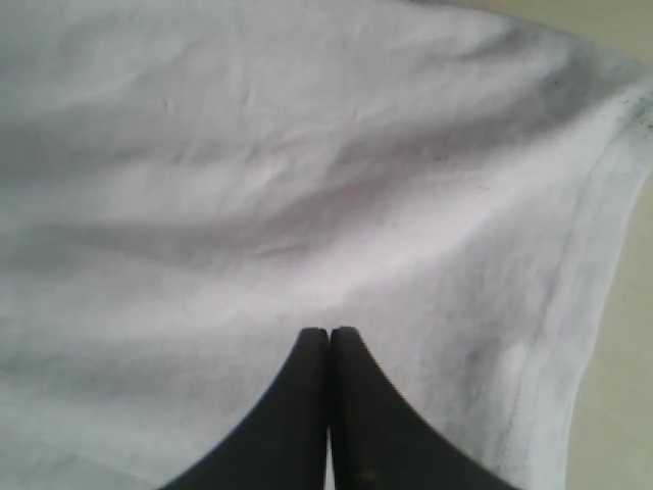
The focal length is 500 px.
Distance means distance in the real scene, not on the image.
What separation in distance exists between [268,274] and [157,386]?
0.206 feet

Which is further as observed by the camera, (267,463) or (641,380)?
(641,380)

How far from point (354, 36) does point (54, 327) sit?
17.3 centimetres

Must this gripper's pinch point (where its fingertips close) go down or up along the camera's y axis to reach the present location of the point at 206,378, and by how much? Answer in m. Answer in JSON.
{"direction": "down", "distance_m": 0.029}

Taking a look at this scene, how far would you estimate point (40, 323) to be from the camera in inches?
8.26

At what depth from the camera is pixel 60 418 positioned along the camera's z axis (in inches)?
8.07

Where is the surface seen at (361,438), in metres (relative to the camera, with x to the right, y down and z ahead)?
(0.005, 0.030, 0.072)

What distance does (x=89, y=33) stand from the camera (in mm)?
220

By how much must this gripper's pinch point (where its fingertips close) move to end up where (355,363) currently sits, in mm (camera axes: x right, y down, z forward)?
(6, -6, -24)

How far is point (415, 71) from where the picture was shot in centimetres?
20.8

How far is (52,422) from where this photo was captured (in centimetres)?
20.5

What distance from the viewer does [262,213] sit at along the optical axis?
0.207m

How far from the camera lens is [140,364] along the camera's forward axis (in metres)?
0.204

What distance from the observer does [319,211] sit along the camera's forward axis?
0.675 feet

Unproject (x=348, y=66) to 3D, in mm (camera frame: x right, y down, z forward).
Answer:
(10, -67, 211)

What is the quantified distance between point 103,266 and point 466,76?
0.554 ft

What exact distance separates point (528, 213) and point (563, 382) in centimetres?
6.5

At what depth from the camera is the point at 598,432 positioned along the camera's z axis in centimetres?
18.9

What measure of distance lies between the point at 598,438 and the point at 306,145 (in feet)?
0.518

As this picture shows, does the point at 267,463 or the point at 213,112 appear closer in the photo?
the point at 267,463

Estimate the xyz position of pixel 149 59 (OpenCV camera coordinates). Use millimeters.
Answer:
(-75, -71, 217)

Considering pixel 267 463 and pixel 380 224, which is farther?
pixel 380 224

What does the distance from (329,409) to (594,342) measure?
0.137 meters

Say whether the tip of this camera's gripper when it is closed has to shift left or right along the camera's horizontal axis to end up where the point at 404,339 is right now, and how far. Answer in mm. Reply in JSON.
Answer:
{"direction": "right", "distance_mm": 32}

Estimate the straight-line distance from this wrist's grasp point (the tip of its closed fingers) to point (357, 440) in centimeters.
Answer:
4.9
